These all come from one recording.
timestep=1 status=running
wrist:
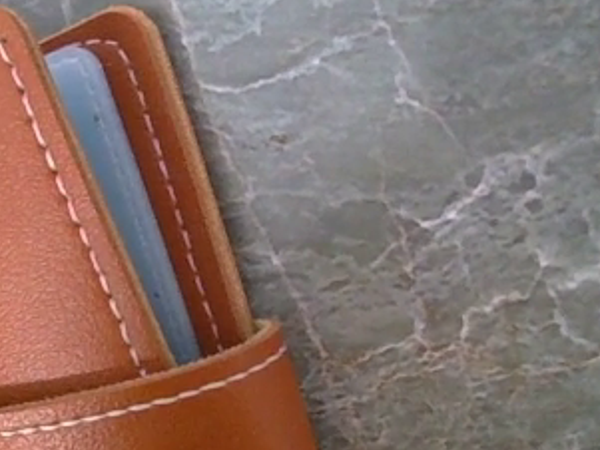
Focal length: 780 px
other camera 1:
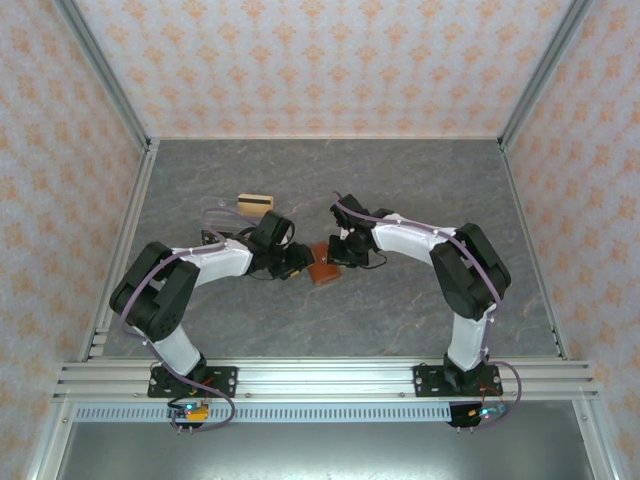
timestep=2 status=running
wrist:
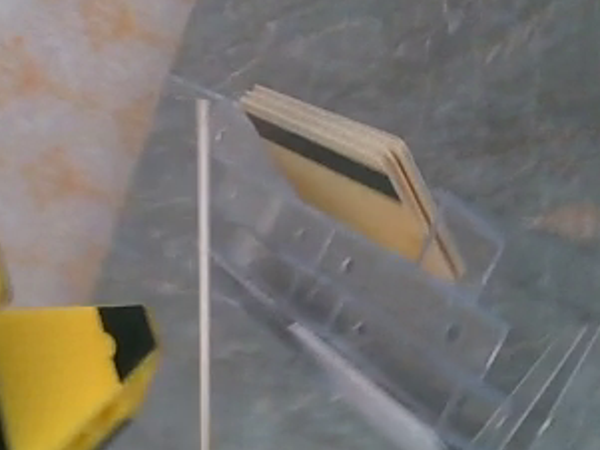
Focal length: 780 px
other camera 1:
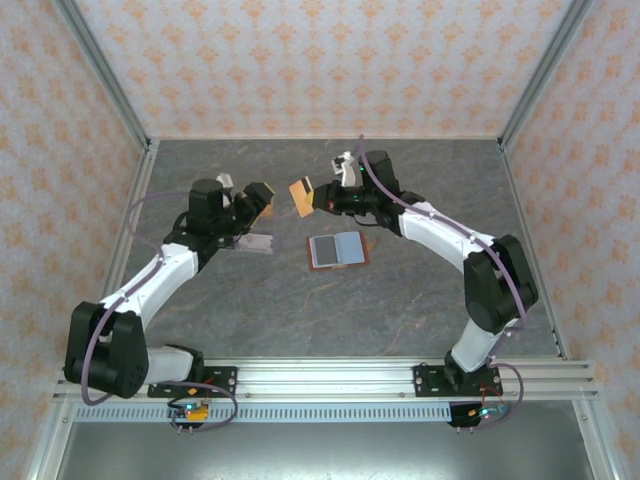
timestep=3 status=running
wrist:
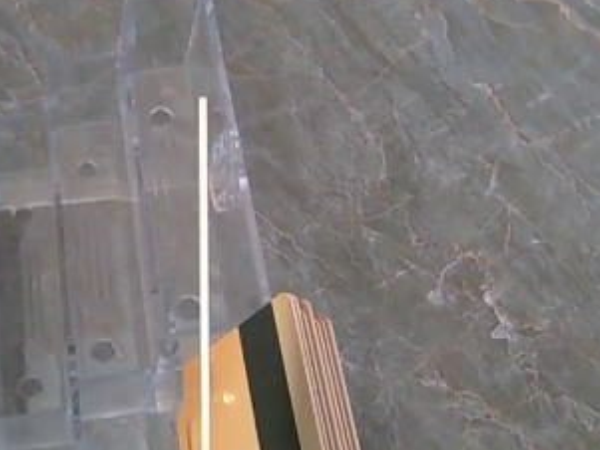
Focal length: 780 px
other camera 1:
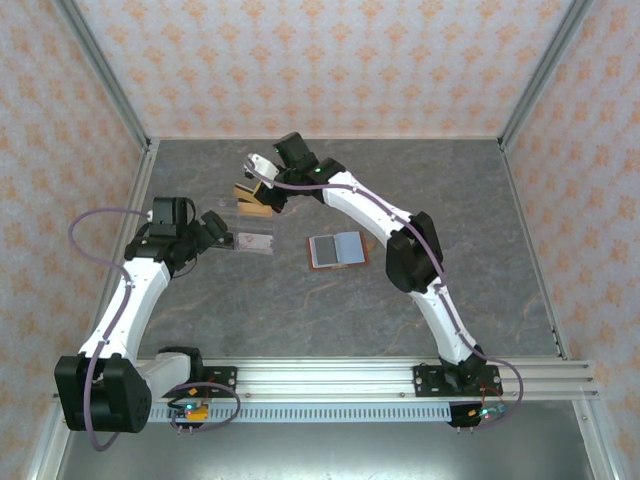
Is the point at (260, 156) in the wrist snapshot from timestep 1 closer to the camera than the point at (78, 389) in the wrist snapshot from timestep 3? yes
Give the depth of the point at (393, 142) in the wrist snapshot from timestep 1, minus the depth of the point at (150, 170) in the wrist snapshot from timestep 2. -49.2 cm
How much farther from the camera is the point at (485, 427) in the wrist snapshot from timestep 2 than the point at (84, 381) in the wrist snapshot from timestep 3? 5.0 cm
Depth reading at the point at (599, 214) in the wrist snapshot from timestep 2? 29.8 cm
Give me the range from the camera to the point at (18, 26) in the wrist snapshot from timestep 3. 32.9 cm
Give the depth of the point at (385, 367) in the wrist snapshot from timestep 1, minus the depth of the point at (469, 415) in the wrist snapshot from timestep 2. -21.5 cm
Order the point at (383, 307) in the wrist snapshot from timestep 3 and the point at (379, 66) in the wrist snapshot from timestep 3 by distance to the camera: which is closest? the point at (383, 307) in the wrist snapshot from timestep 3
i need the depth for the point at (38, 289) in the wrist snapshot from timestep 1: 8.5 cm
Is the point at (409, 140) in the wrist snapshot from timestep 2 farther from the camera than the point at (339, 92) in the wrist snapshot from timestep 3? yes
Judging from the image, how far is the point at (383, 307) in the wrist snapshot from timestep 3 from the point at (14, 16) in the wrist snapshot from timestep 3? 20.0 cm
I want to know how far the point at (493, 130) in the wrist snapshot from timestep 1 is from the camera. 8.6 cm
